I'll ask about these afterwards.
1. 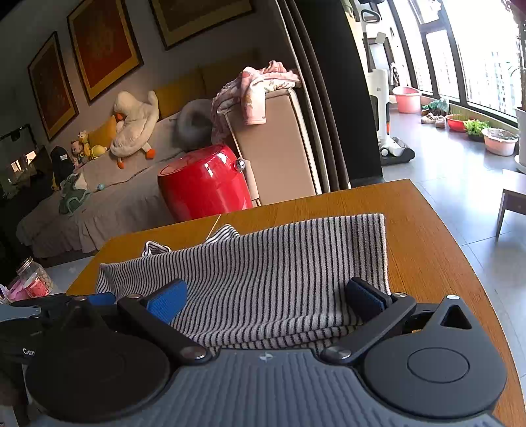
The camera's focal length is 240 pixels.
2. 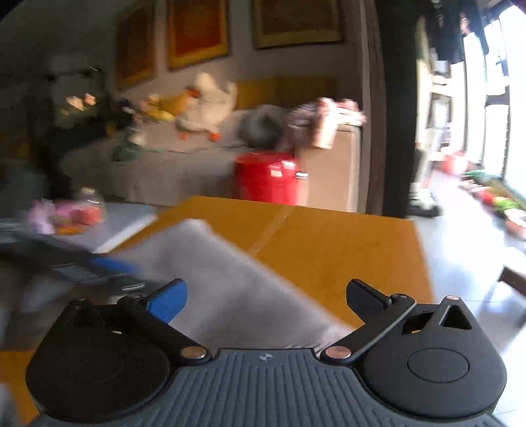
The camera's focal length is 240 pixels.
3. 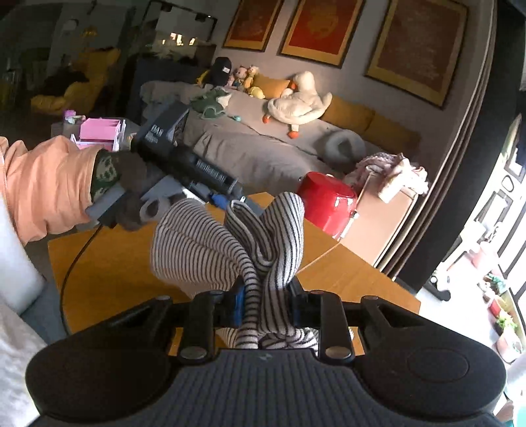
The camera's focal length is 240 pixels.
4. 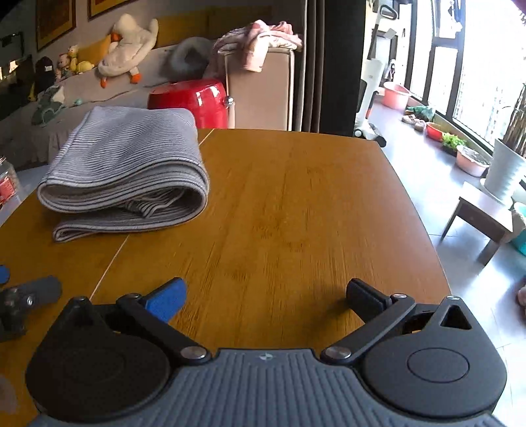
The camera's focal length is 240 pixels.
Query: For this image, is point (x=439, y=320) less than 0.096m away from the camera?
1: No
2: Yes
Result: 2
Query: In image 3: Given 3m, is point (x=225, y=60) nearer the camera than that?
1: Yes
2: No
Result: 1
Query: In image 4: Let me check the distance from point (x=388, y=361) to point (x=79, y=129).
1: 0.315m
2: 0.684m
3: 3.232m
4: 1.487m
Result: 1
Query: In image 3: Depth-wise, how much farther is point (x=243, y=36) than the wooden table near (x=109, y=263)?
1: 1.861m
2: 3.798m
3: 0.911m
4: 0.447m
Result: 1
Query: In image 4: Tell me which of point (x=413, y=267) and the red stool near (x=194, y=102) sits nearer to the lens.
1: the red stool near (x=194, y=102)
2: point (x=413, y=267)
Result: 2
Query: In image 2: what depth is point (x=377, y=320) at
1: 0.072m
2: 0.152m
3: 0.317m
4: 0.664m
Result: 1
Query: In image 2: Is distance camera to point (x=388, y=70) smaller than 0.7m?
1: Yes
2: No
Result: 2
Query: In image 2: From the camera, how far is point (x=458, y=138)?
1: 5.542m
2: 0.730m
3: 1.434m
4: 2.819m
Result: 4
